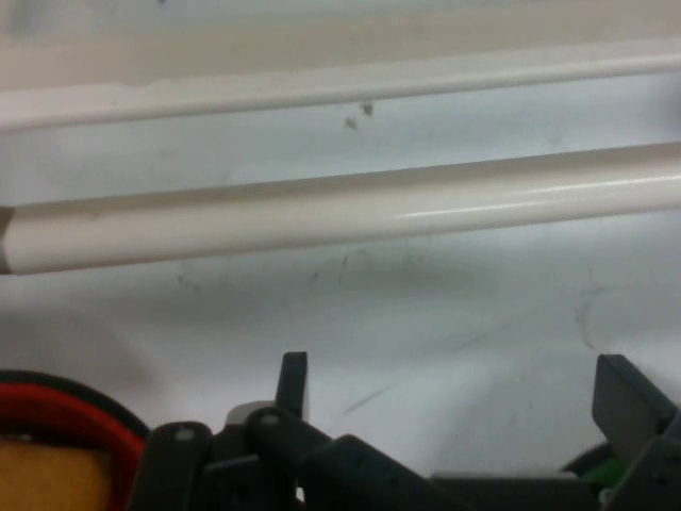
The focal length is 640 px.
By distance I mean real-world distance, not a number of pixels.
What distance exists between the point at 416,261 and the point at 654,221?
12.1cm

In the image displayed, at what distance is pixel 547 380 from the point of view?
30.5cm

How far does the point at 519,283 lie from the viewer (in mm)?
316

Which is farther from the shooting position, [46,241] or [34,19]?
[34,19]

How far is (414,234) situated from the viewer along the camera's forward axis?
8.04 inches

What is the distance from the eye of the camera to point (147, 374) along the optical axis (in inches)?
11.96

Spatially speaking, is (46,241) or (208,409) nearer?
(46,241)

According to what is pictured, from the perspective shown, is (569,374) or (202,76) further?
(569,374)

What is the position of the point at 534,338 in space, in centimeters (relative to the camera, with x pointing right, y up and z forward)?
(9.3, -4.0, 31.0)

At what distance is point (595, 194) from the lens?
203mm

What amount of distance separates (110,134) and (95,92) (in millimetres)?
174

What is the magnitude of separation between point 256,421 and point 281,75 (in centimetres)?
8.8

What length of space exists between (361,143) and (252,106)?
17.1cm

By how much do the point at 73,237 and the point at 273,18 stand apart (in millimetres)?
197

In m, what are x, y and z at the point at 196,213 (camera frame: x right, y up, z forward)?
(-0.044, 0.013, 0.197)

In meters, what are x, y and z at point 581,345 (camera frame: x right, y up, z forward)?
(0.115, -0.043, 0.309)

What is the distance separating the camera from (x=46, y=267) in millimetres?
196

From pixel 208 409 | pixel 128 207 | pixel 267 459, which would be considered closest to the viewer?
pixel 267 459

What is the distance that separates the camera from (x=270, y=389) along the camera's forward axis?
303 millimetres

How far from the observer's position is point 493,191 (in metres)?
0.202

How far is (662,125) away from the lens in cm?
33.7

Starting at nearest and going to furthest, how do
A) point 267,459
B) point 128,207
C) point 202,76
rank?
point 267,459 < point 202,76 < point 128,207

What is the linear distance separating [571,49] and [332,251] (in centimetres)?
17.0
